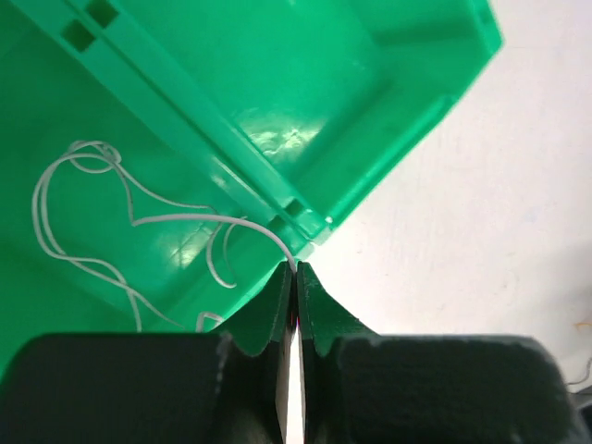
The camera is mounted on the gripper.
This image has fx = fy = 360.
<question>Compute the depth of the green divided tray near (x=370, y=92) in camera coordinates. A rough figure will do. Answer in a sentence.</question>
<answer>The distance between the camera and the green divided tray near (x=370, y=92) comes out to 0.22 metres.</answer>
<question>depth from camera for the spot at pixel (x=455, y=102)
A rough figure will do. Answer in a sentence.</question>
<answer>The distance between the camera and the spot at pixel (x=455, y=102) comes out to 0.20 metres.</answer>
<question>which is nearer, the spot at pixel (x=449, y=281) or the spot at pixel (x=82, y=279)
Answer in a sentence.</question>
<answer>In the comparison between the spot at pixel (x=449, y=281) and the spot at pixel (x=82, y=279), the closer to the camera is the spot at pixel (x=82, y=279).</answer>
<question>Order the spot at pixel (x=444, y=326) and the spot at pixel (x=320, y=185) by distance to the camera: which is closest? Answer in a sentence.</question>
<answer>Checking the spot at pixel (x=444, y=326) against the spot at pixel (x=320, y=185), the one with less depth is the spot at pixel (x=320, y=185).</answer>
<question>which is deeper the spot at pixel (x=364, y=319) or the spot at pixel (x=170, y=260)
Answer in a sentence.</question>
<answer>Comparing the spot at pixel (x=170, y=260) and the spot at pixel (x=364, y=319), the more distant object is the spot at pixel (x=364, y=319).</answer>
